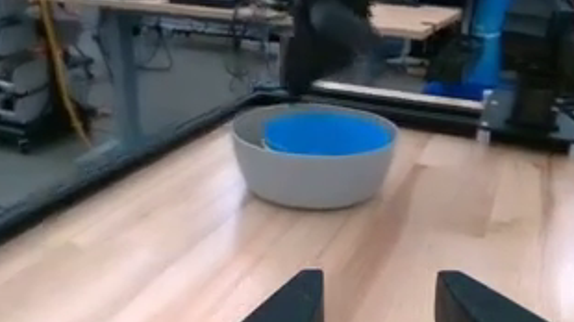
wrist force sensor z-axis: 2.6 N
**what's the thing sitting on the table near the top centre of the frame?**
a bowl with another inside

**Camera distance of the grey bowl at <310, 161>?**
51.4 cm

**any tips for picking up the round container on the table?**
Pinch it gently by the rim and keep it level as you lift.

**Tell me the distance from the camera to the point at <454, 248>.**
48.3 cm

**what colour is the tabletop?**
light wood brown

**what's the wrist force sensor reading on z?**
It's reading 2.6 N on z.

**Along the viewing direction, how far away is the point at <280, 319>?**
8.3 cm

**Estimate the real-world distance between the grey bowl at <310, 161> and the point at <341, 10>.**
12.8 cm

